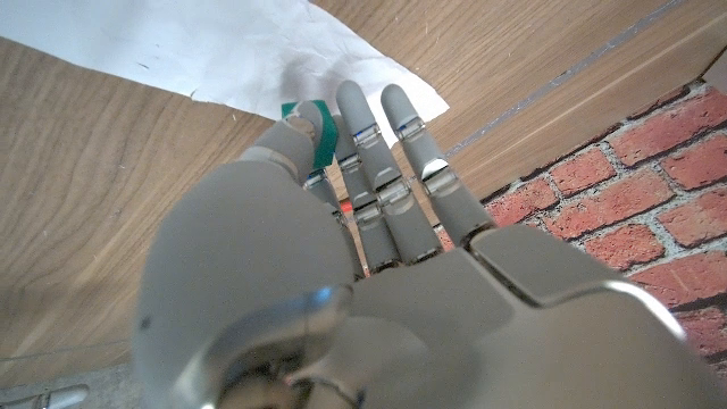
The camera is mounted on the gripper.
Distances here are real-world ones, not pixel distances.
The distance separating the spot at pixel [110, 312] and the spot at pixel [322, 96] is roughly 46 centimeters.
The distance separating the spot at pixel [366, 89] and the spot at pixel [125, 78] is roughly 16 centimeters.
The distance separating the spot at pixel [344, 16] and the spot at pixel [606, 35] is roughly 28 centimeters.
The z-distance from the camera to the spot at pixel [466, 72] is 23 centimeters.
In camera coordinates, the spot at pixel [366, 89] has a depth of 21 centimeters.
